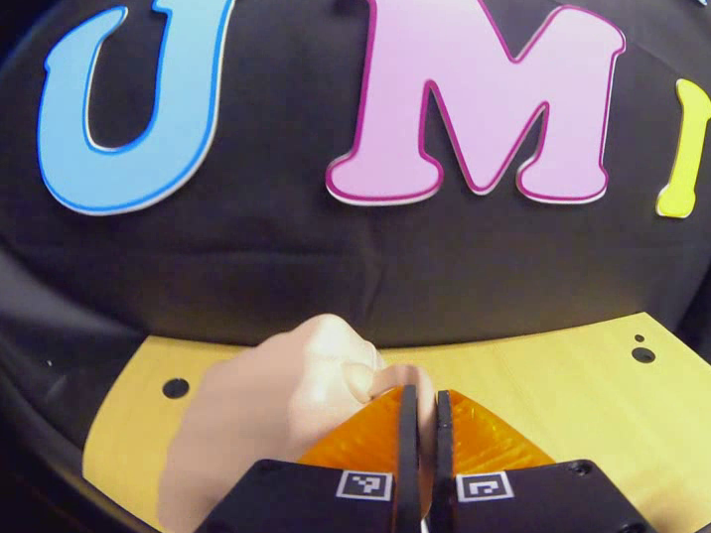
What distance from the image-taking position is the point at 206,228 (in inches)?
12.68

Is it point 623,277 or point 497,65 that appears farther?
point 623,277

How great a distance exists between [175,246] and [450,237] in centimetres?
32.2

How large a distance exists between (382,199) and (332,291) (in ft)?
0.470

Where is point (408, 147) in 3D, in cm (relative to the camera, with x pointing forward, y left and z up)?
(28.2, -4.7, 13.0)

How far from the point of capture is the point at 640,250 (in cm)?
37.3

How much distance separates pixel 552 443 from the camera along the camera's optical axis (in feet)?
1.037

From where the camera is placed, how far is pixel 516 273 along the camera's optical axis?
379mm

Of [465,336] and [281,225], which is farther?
[465,336]

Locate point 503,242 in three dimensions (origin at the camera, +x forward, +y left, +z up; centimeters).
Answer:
(35.0, -17.7, 3.1)

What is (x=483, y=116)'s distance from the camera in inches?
10.40

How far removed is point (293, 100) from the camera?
0.841 feet

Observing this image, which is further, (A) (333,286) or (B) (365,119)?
(A) (333,286)

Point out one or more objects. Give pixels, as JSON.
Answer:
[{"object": "case", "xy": [270, 409]}]

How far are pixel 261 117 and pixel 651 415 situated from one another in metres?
0.715

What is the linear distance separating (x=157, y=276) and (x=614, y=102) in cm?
65.3

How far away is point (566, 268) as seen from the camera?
38.2 centimetres

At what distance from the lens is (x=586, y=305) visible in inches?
17.51
